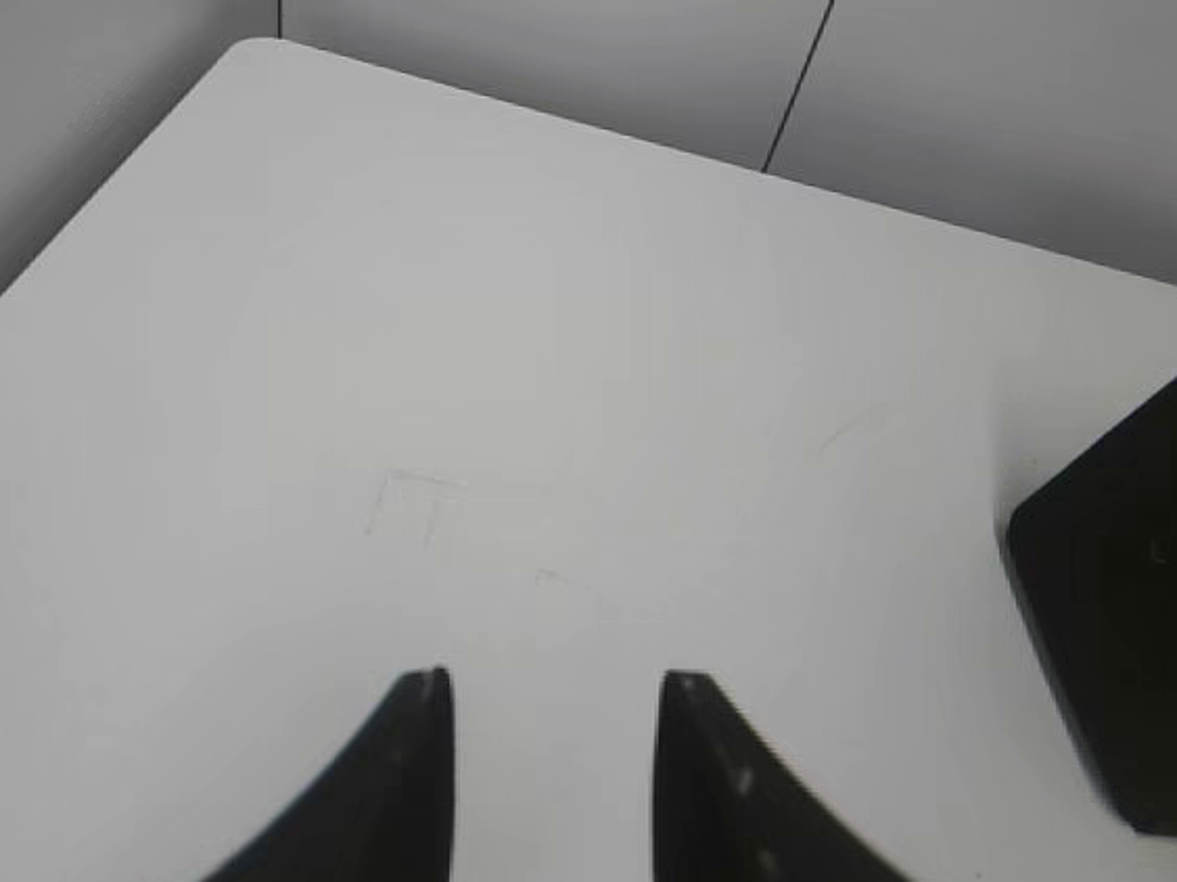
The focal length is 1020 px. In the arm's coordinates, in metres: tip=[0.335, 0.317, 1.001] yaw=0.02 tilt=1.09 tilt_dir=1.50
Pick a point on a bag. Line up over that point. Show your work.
Bag: pixel (1121, 609)
Going straight down, the gripper lands: below the picture
Error right in the picture ~ 0.278 m
Error up in the picture ~ 0.189 m
Picture right, in the arm's axes = (cos(yaw), sin(yaw)) = (cos(0.02), sin(0.02)) = (1.000, 0.020)
Picture up, in the arm's axes = (-sin(yaw), cos(yaw)) = (-0.020, 1.000)
Move = error right * picture right + error up * picture up = 0.278 * (1.000, 0.020) + 0.189 * (-0.020, 1.000) = (0.274, 0.195) m
Goal = tip + move = (0.335, 0.317) + (0.274, 0.195) = (0.609, 0.512) m
Distance to move = sqrt(0.274**2 + 0.195**2) = 0.336 m
Already lined up (within 0.02 m)? 0.336 >= 0.02, so no
